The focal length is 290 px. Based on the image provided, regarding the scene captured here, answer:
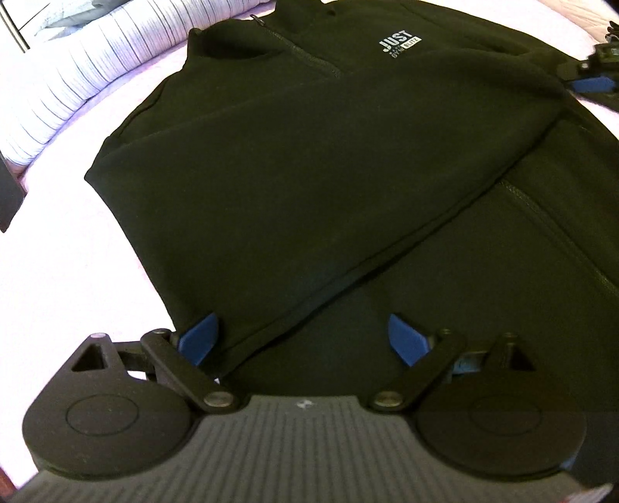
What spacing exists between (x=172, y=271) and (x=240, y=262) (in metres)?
0.045

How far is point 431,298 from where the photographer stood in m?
0.146

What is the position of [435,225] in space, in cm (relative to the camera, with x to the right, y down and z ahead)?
(7.3, -1.8, 15.6)

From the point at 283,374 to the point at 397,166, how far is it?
0.452 ft

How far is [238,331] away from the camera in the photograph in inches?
5.69

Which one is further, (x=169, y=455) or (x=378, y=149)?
(x=378, y=149)

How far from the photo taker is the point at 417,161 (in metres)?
0.167

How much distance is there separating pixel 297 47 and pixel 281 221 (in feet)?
0.659

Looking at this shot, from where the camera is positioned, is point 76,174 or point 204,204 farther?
point 76,174

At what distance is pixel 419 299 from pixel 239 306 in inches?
3.78

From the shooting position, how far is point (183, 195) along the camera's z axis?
180 millimetres

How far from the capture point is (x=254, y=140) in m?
0.187

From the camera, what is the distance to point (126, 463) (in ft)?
0.115

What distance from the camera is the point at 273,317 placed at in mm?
145

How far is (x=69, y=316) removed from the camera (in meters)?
0.182

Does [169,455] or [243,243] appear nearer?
[169,455]

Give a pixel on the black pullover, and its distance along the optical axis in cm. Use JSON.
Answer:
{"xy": [310, 163], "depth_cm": 17.5}

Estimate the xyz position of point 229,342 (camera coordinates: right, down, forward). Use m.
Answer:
(-0.042, 0.044, 0.143)
